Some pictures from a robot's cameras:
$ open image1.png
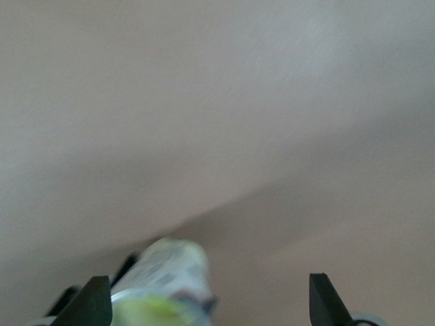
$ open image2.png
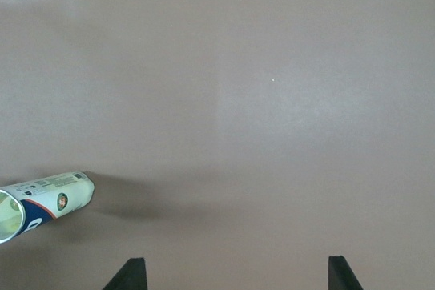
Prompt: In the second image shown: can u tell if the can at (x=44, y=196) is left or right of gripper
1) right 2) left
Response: 2

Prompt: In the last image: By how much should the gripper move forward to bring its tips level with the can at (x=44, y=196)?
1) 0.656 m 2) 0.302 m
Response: 2

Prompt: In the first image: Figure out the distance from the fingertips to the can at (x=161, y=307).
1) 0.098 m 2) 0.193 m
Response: 1

